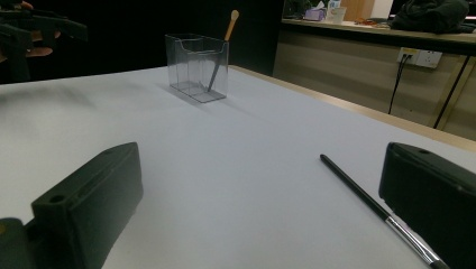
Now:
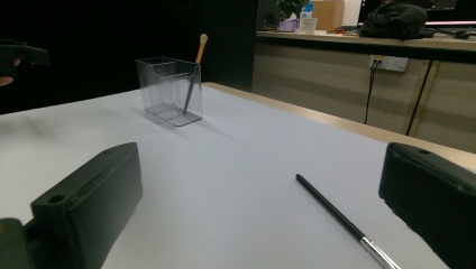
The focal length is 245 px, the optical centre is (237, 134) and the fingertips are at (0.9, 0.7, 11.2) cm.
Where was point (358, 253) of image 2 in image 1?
[383, 232]
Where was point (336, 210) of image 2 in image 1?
[361, 189]
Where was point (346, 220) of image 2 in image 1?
[371, 199]
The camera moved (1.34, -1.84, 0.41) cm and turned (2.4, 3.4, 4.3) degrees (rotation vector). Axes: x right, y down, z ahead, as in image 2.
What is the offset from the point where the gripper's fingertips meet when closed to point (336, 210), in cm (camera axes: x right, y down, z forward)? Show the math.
In image 1: (361, 189)
Lens distortion: small
With the camera's turn undone = (361, 189) rotated by (-2.4, -3.4, -4.3) degrees = (348, 189)
Shift in y = 189 - 210 = -21 px
Pixels from centre = 189 - 134 = 55 px
Depth = (focal length · move down - pixels from centre · move ahead) / shift = (245 · (-1.84) - 55 · 0.41) / (-21) = (-450.8 - 22.55) / (-21) = -473.35 / (-21) = 22.5 cm
Right of the camera = (x - centre x) · depth / focal length = (336 - 237) · 22.5 / 245 = 9.1 cm
Down from the camera = (y - centre y) · depth / focal length = (210 - 134) · 22.5 / 245 = 7.0 cm
Offset = (right, down, depth) - fingertips = (9.1, 7.0, 22.5) - (0.9, 0.7, 11.2) = (8.2, 6.3, 11.3) cm
Would the fingertips close on that exact spot? no
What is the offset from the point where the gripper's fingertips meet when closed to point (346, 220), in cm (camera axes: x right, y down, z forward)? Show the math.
In image 1: (371, 199)
Lens distortion: small
With the camera's turn undone = (371, 199) rotated by (-2.4, -3.4, -4.3) degrees = (359, 198)
Shift in y = 198 - 220 = -22 px
Pixels from centre = 198 - 134 = 64 px
Depth = (focal length · move down - pixels from centre · move ahead) / shift = (245 · (-1.84) - 64 · 0.41) / (-22) = (-450.8 - 26.24) / (-22) = -477.04 / (-22) = 21.7 cm
Right of the camera = (x - centre x) · depth / focal length = (346 - 237) · 21.7 / 245 = 9.7 cm
Down from the camera = (y - centre y) · depth / focal length = (220 - 134) · 21.7 / 245 = 7.6 cm
Offset = (right, down, depth) - fingertips = (9.7, 7.6, 21.7) - (0.9, 0.7, 11.2) = (8.8, 6.9, 10.5) cm
Would the fingertips close on that exact spot? no
